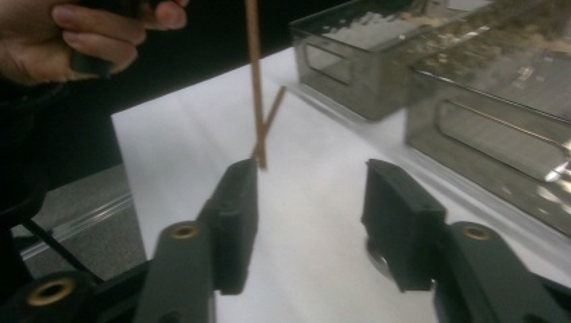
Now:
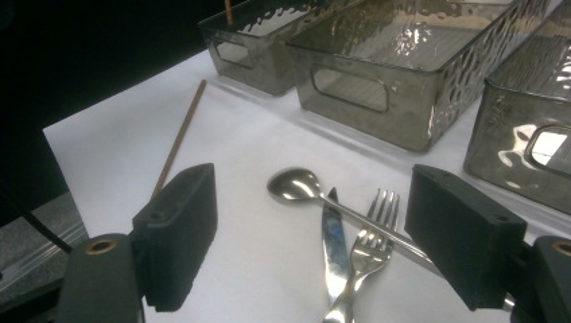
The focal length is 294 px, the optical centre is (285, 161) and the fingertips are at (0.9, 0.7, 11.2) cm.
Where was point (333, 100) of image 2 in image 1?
[457, 146]
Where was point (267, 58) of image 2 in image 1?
[371, 77]
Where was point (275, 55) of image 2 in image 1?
[382, 76]
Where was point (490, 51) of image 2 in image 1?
out of view
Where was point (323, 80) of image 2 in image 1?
[453, 121]
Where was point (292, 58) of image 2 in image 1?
[409, 84]
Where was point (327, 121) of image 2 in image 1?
[439, 168]
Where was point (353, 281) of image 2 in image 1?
out of view
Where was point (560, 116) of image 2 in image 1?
out of view
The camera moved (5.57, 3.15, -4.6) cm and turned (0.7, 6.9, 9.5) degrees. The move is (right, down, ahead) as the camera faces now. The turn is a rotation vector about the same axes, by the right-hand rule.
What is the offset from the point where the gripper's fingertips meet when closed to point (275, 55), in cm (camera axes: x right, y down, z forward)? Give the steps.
Same point in image 1: (382, 76)
Lens distortion: small
With the camera's turn undone = (382, 76) rotated by (-0.7, -6.9, -9.5) degrees = (330, 71)
Disparity in x = 330 − 275 = 55 px
Pixels from centre = 330 − 285 = 45 px
Depth = (focal length × move right − pixels from centre × move ahead) ÷ disparity = (294 × 5.57 − 45 × (-4.6)) ÷ 55 = (1637.58 − (-207)) ÷ 55 = 1844.58 ÷ 55 = 33.5 cm
Right of the camera = (x − centre x) × depth ÷ focal length = (275 − 285) × 33.5 ÷ 294 = -1.1 cm
Down from the camera = (y − centre y) × depth ÷ focal length = (55 − 161) × 33.5 ÷ 294 = -12.1 cm
Offset = (right, down, depth) − fingertips = (-1.1, -12.1, 33.5) − (0.9, 0.7, 11.2) = (-2.0, -12.8, 22.3) cm
Between the fingers? no
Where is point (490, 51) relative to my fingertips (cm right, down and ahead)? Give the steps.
Same point in image 1: out of view, so can't triangulate
Estimated depth ≈ 25.1 cm
Right of the camera ≈ 17.8 cm
Down from the camera ≈ -9.5 cm
Offset = (right, down, depth) − fingertips = (17.8, -9.5, 25.1) − (0.9, 0.7, 11.2) = (16.9, -10.2, 13.9) cm
Between the fingers? no
